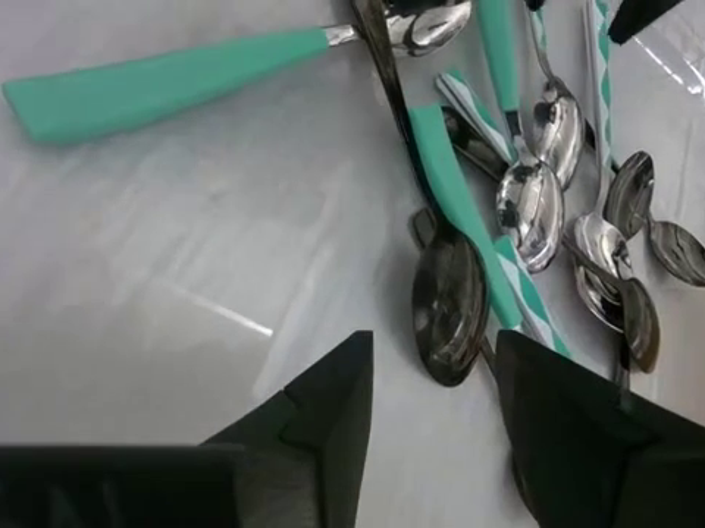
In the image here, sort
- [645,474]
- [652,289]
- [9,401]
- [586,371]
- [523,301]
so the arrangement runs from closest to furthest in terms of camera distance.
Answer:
[645,474]
[586,371]
[9,401]
[523,301]
[652,289]

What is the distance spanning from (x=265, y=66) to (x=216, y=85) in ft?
0.067

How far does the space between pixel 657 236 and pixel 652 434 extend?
28.4cm

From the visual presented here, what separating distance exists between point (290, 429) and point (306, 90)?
164mm

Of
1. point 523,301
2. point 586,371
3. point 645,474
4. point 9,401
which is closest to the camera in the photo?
point 645,474

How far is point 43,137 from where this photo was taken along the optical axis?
0.470 ft

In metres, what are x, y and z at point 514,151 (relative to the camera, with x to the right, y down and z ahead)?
(0.083, -0.057, 0.237)

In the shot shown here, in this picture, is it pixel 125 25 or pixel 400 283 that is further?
pixel 400 283

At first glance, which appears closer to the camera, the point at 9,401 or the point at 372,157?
the point at 9,401

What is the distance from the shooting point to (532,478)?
8.3cm

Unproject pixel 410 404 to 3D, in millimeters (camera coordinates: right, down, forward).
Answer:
(25, 59, 198)

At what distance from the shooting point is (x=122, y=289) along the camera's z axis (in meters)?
0.157

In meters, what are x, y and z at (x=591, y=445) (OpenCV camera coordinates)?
(0.033, 0.025, 0.063)

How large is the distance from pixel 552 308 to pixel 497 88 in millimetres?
119

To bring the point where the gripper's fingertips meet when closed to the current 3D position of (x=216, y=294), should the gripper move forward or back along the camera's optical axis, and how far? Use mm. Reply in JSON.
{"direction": "forward", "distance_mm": 62}

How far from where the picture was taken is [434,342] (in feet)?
0.648

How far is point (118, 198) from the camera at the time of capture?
0.525 ft

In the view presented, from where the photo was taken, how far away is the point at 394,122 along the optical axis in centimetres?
21.5

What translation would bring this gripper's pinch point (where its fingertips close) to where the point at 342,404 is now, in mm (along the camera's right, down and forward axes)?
(-20, 1, -38)

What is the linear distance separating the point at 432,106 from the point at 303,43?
64 millimetres

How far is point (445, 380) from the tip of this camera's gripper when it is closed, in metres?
0.101

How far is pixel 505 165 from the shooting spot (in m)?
0.232

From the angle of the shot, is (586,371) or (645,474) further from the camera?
(586,371)

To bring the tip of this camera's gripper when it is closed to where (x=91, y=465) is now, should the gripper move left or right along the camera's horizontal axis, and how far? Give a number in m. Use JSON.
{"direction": "left", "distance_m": 0.038}

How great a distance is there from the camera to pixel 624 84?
310 millimetres

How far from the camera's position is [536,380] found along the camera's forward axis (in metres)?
0.079
